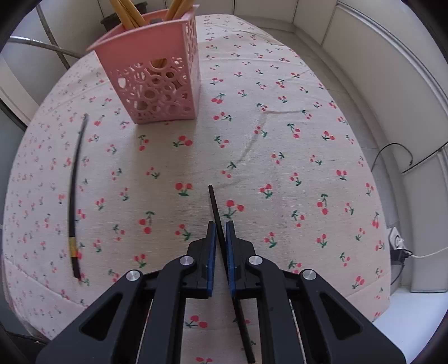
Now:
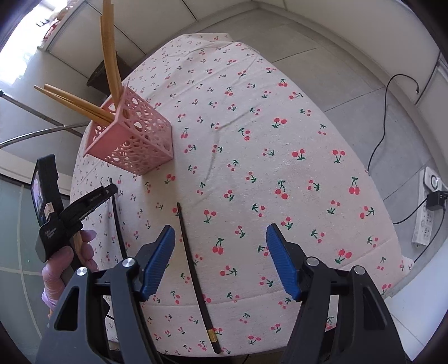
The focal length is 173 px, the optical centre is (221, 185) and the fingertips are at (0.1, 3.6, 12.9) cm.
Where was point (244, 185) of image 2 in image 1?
[287, 185]
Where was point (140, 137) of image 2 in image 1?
[187, 64]
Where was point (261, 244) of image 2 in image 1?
[294, 259]
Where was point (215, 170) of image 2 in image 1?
[253, 154]
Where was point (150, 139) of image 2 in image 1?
[191, 77]
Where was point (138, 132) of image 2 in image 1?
[188, 56]
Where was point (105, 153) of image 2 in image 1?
[119, 63]
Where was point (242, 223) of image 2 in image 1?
[275, 230]
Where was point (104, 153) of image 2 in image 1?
[117, 62]
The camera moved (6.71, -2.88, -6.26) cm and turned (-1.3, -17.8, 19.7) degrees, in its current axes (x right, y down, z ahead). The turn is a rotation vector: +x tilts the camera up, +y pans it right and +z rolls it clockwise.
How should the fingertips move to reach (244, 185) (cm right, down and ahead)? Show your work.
Same point in image 1: (287, 185)
Lens distortion: small
With the camera's turn undone = (287, 185) rotated by (1.3, 17.8, -19.7) degrees = (353, 144)
Shift in x = 353 − 244 = 109 px
Pixels from centre = 353 − 221 = 132 px
Depth = (focal length × move right − pixels from centre × move ahead) / shift = (173 × 6.71 − 132 × (-6.26)) / 109 = (1160.83 − (-826.32)) / 109 = 1987.15 / 109 = 18.2 cm
Right of the camera = (x − centre x) × depth / focal length = (244 − 221) × 18.2 / 173 = 2.4 cm
Down from the camera = (y − centre y) × depth / focal length = (185 − 185) × 18.2 / 173 = 0.0 cm
From the fingertips = (right, down, depth) − fingertips = (2.4, 0.0, 18.2) − (0.1, 3.6, 12.9) = (2.3, -3.6, 5.3) cm
Between the fingers? no
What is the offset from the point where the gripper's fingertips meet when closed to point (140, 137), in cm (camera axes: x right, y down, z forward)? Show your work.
Same point in image 1: (187, 64)
Lens distortion: too large to triangulate
Depth ≈ 16.9 cm
Right of the camera ≈ -8.7 cm
Down from the camera ≈ -5.2 cm
From the fingertips = (right, down, depth) − fingertips = (-8.7, -5.2, 16.9) − (0.1, 3.6, 12.9) = (-8.8, -8.8, 4.0) cm
Between the fingers? no
